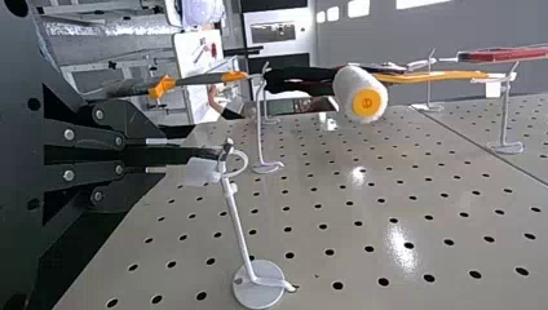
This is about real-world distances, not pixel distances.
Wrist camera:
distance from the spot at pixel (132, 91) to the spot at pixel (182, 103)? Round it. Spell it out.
Forty-four inches
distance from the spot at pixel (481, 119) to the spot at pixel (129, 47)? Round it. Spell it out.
One hundred inches
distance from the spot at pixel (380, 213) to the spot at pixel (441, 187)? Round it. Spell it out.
Three inches
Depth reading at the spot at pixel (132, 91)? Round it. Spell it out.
Eighteen inches
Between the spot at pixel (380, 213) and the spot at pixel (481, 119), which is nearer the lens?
The spot at pixel (380, 213)
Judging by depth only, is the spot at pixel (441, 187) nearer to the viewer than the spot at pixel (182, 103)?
Yes
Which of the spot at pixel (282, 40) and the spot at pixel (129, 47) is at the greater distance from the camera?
The spot at pixel (282, 40)
